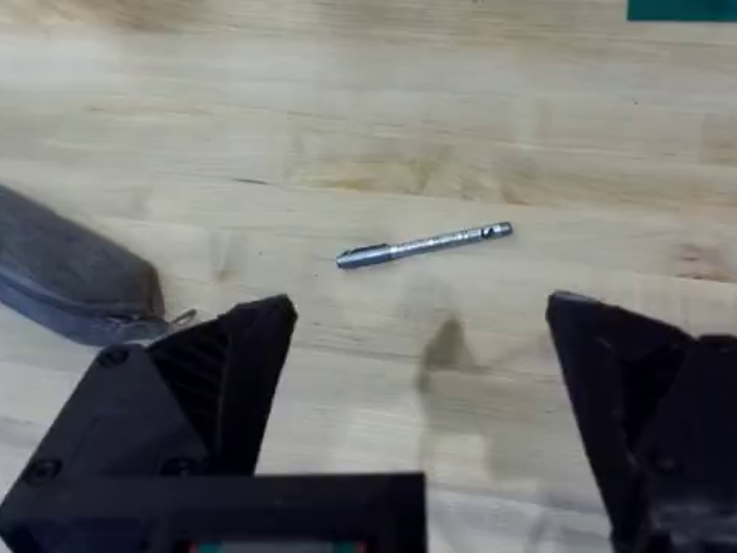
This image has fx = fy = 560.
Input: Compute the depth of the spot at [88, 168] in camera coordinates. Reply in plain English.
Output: Relative to the camera, the spot at [88, 168] sits at a depth of 0.53 m.
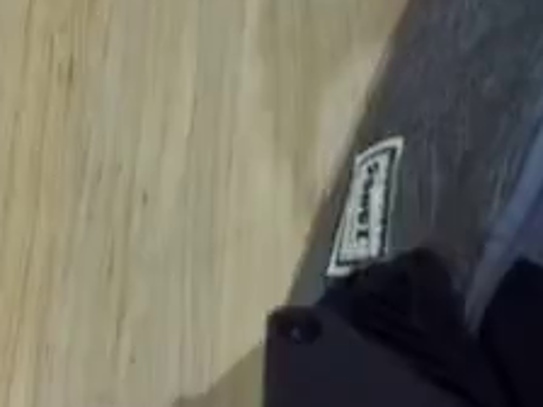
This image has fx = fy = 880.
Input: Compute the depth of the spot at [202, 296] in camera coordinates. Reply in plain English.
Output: Relative to the camera, the spot at [202, 296] sits at a depth of 0.26 m.
